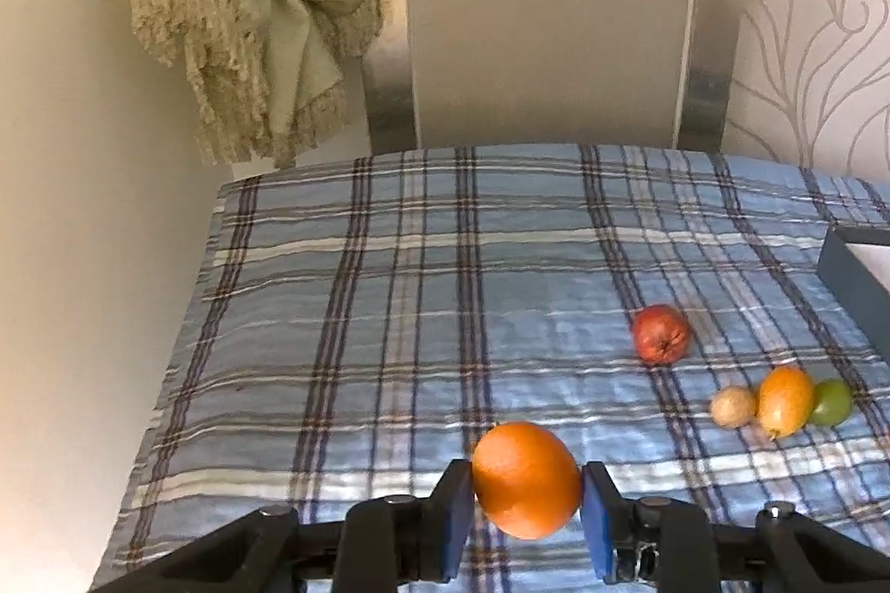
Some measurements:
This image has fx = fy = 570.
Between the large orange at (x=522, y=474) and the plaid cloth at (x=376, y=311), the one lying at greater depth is the plaid cloth.
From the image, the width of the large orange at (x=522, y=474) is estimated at 1.0 inches.
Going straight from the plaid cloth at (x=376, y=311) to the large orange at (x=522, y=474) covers 9.6 inches.
